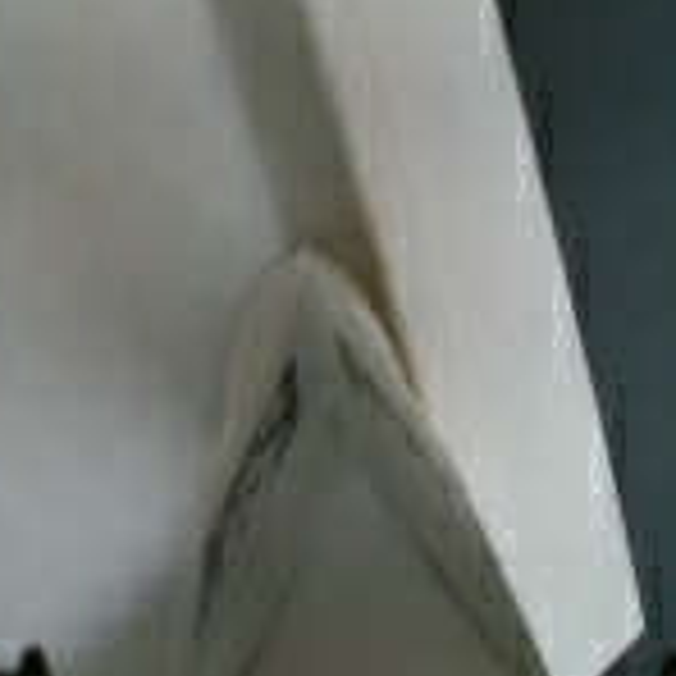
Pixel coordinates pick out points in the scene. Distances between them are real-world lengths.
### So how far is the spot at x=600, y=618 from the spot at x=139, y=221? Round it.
approximately 10 cm

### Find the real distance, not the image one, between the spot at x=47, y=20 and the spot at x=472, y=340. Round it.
approximately 9 cm

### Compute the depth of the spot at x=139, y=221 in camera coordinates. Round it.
approximately 14 cm

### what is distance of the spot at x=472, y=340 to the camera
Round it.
approximately 13 cm

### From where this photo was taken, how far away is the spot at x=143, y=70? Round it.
approximately 14 cm

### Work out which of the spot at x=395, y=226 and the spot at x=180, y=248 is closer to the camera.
the spot at x=395, y=226

